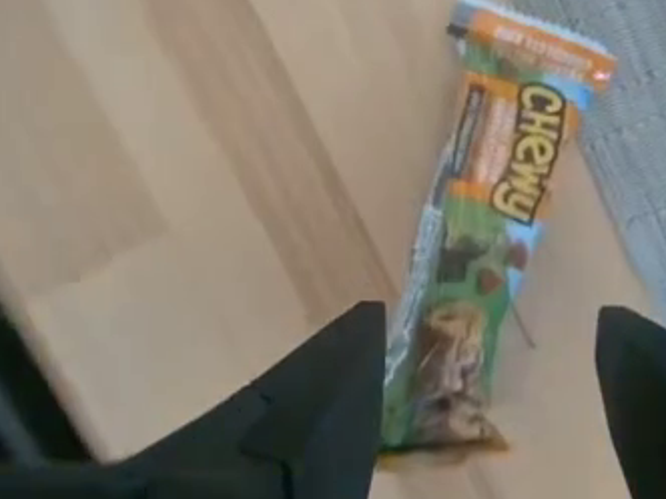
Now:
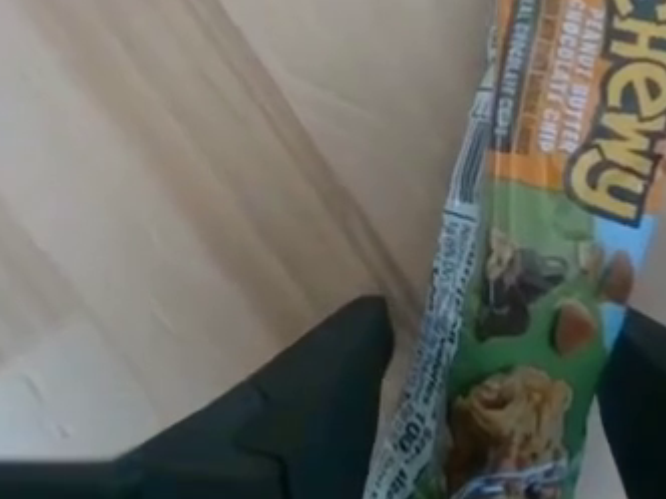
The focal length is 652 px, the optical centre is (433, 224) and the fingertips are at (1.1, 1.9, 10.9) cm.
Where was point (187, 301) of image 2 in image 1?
[238, 241]
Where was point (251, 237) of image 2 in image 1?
[285, 214]
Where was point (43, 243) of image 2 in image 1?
[151, 189]
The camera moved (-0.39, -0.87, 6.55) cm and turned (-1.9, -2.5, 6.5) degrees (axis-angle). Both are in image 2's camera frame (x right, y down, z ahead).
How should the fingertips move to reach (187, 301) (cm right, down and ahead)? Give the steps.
Same point in image 1: (238, 241)
Lens distortion: small
Without the rotation = (238, 241) rotated by (1.9, 2.5, -6.5) degrees = (271, 239)
Parallax in x = 271 - 187 = 84 px
Pixels from centre = 271 - 433 = -162 px
Depth = (focal length · move right - pixels from centre · move ahead) / parallax = (652 · (-0.39) - (-162) · 6.55) / 84 = (-254.28 - (-1061.1)) / 84 = 806.82 / 84 = 9.6 cm
Right of the camera = (x - centre x) · depth / focal length = (187 - 433) · 9.6 / 652 = -3.6 cm
Down from the camera = (y - centre y) · depth / focal length = (301 - 224) · 9.6 / 652 = 1.1 cm
From the fingertips = (right, down, depth) - fingertips = (-3.6, 1.1, 9.6) - (1.1, 1.9, 10.9) = (-4.7, -0.8, -1.3) cm
Would closing now pinch that exact spot? maybe
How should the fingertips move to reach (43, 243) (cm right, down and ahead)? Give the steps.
Same point in image 1: (151, 189)
Lens distortion: small
Without the rotation = (151, 189) rotated by (1.9, 2.5, -6.5) degrees = (180, 198)
Parallax in x = 180 - 43 = 137 px
Pixels from centre = 180 - 433 = -253 px
Depth = (focal length · move right - pixels from centre · move ahead) / parallax = (652 · (-0.39) - (-253) · 6.55) / 137 = (-254.28 - (-1657.15)) / 137 = 1402.87 / 137 = 10.2 cm
Right of the camera = (x - centre x) · depth / focal length = (43 - 433) · 10.2 / 652 = -6.1 cm
Down from the camera = (y - centre y) · depth / focal length = (243 - 224) · 10.2 / 652 = 0.3 cm
From the fingertips = (right, down, depth) - fingertips = (-6.1, 0.3, 10.2) - (1.1, 1.9, 10.9) = (-7.2, -1.6, -0.7) cm
Would closing now pinch that exact spot? no
